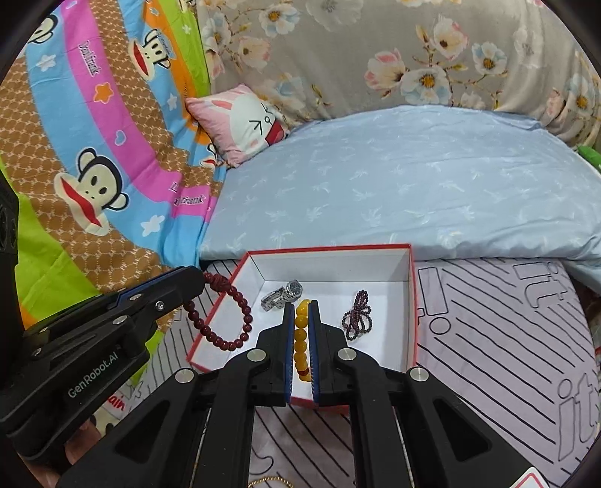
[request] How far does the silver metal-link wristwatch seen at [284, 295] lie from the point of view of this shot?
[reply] 12.8 inches
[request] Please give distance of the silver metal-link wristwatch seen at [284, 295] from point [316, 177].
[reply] 12.3 inches
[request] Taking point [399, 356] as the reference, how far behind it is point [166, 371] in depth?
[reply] 2.4 inches
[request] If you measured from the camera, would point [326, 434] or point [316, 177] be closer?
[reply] point [326, 434]
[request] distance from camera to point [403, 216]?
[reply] 13.2 inches
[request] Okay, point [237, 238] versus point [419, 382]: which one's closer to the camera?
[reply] point [419, 382]
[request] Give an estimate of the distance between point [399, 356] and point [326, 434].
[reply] 4.4 inches
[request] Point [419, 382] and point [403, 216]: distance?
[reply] 12.4 inches
